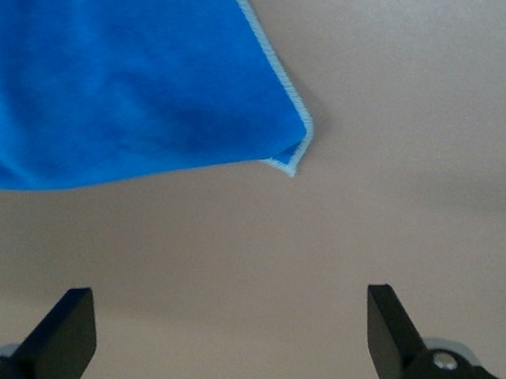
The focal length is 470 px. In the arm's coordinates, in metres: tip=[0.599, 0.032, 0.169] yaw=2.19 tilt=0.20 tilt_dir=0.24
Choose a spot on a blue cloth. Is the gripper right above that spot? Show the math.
Blue cloth: at (109, 55)
Going straight down, the gripper lands at: (262, 137)
Error right in the picture ≈ -0.105 m
Error up in the picture ≈ 0.058 m
Picture right, in the arm's axes = (cos(yaw), sin(yaw)) = (cos(2.19), sin(2.19)) = (-0.580, 0.814)
Picture up, in the arm's axes = (-sin(yaw), cos(yaw)) = (-0.814, -0.580)
Move = error right × picture right + error up × picture up = -0.105 × (-0.580, 0.814) + 0.058 × (-0.814, -0.580) = (0.014, -0.119) m
Goal = tip + move = (0.599, 0.032) + (0.014, -0.119) = (0.613, -0.087) m
Distance to move = √(0.014² + (-0.119)²) = 0.120 m
Lined up (within 0.02 m)? 0.120 ≥ 0.02, so no
